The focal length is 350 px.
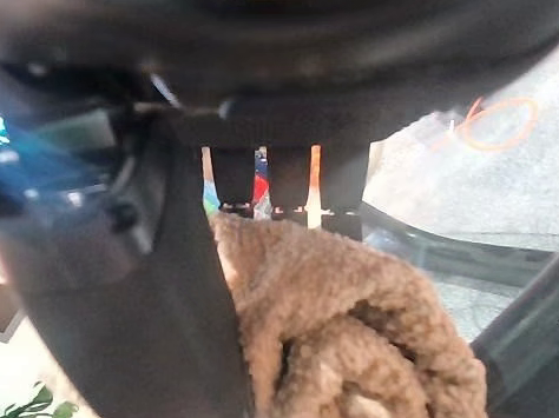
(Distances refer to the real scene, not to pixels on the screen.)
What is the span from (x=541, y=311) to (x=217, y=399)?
18.8cm

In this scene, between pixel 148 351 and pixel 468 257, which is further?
pixel 468 257

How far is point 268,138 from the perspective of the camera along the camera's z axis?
6.9cm

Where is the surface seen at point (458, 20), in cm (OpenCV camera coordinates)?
(2.2, -2.3, 4.9)

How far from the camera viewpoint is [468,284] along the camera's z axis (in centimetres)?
62.6

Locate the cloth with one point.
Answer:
[350, 363]

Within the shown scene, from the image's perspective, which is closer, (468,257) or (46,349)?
(46,349)

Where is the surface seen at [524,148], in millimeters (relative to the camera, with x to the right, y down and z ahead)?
(468, -112, 734)

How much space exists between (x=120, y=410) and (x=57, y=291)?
0.098ft

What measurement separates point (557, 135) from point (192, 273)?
825mm

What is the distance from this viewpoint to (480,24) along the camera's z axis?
0.163 ft

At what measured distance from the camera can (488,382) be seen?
188 millimetres

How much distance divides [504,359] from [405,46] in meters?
0.198

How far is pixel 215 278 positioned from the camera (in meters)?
0.068

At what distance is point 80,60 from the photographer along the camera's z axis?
5.1cm

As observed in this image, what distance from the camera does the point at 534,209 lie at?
65.0 centimetres

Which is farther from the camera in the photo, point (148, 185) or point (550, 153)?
point (550, 153)

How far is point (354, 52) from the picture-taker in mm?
52
